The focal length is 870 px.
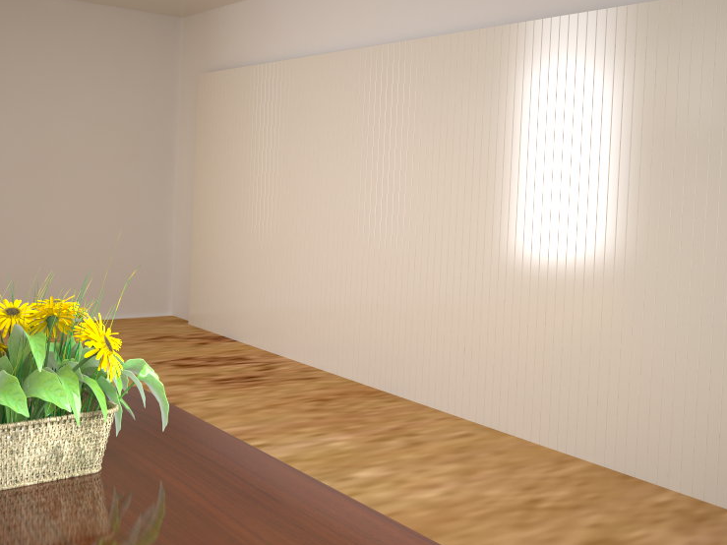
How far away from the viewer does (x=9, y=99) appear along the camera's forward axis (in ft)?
20.6

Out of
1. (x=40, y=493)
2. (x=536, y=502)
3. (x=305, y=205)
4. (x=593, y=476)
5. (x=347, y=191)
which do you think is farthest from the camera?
(x=305, y=205)

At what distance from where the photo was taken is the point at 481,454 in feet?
12.6

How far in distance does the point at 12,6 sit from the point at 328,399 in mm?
3836

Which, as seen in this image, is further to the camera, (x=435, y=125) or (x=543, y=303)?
(x=435, y=125)

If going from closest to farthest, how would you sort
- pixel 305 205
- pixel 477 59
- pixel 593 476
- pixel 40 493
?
pixel 40 493 < pixel 593 476 < pixel 477 59 < pixel 305 205

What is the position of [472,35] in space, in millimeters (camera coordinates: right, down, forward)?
(548, -1186, 4285)

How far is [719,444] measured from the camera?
3.34 meters

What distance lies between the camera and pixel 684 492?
347 centimetres

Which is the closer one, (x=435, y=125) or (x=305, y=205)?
(x=435, y=125)

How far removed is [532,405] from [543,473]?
48 centimetres

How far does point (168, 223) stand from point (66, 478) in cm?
619

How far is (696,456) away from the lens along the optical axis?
135 inches

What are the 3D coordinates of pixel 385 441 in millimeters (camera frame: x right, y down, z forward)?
(97, 755, 3987)

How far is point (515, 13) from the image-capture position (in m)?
4.15

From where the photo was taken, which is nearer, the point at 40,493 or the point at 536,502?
the point at 40,493

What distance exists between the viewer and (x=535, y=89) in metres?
3.98

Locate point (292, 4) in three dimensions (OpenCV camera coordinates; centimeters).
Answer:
(-47, -179, 570)

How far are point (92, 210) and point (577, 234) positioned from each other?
4.23m

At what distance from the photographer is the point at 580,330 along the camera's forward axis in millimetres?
3830

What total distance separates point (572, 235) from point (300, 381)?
1949 millimetres

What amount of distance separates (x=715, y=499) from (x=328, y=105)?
122 inches

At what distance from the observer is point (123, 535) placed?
0.96 meters
